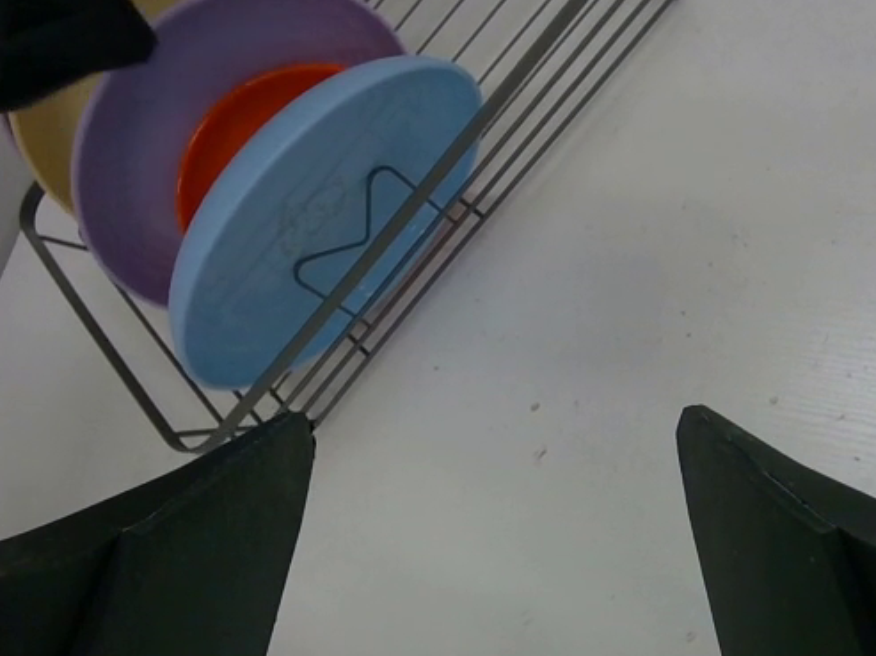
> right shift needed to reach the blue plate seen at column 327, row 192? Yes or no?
no
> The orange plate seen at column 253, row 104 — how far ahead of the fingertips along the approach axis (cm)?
24.1cm more.
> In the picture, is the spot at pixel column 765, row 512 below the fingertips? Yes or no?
Yes.
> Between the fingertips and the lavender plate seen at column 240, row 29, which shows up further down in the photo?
The fingertips are further down in the photo.
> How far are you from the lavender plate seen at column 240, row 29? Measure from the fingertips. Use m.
The lavender plate seen at column 240, row 29 is 0.301m away.
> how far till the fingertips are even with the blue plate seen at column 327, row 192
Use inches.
That'd be 8.2in.
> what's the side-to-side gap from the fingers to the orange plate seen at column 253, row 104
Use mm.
Roughly 130mm to the left.
